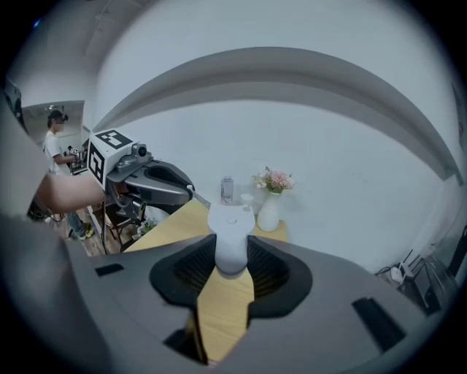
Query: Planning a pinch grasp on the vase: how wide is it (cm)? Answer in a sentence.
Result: My estimate is 8.1 cm.
